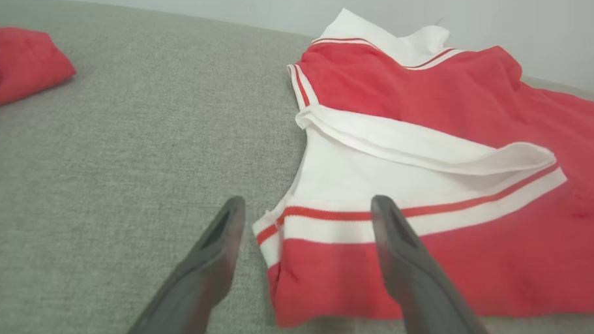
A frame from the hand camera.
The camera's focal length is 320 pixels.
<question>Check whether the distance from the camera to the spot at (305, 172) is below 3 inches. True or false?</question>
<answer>false</answer>
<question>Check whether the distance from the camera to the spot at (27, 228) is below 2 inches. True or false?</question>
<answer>false</answer>
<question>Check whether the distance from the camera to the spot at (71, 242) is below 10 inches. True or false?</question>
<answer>true</answer>
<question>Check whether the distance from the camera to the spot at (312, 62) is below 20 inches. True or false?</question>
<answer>true</answer>
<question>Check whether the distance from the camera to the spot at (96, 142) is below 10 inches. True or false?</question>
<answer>true</answer>
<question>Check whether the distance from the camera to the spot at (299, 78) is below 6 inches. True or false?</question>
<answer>false</answer>
